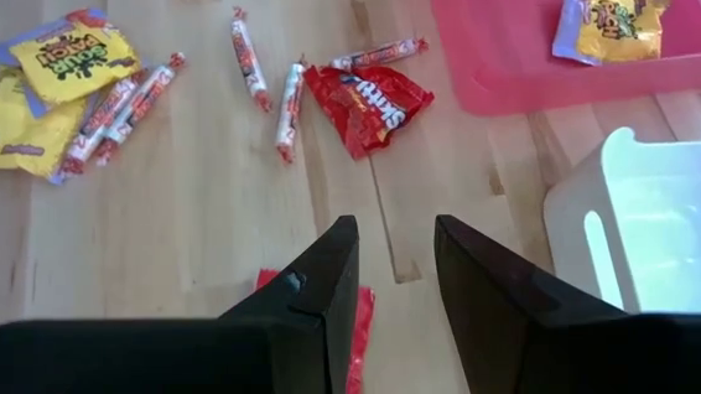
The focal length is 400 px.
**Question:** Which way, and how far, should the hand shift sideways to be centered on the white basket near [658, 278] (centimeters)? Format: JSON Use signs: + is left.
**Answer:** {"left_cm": -17.8}

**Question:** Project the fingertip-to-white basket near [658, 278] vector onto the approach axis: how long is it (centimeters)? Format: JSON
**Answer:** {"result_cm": 12.3}

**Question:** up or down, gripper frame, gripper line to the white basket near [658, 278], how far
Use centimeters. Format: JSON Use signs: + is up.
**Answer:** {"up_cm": -10.3}

